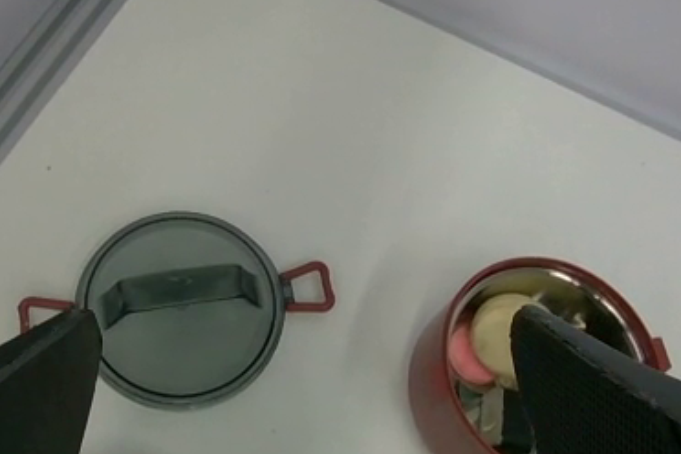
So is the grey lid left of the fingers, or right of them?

left

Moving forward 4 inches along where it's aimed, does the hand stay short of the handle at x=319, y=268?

yes

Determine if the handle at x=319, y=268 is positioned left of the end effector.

no

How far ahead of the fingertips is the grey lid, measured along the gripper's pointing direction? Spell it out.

seven inches

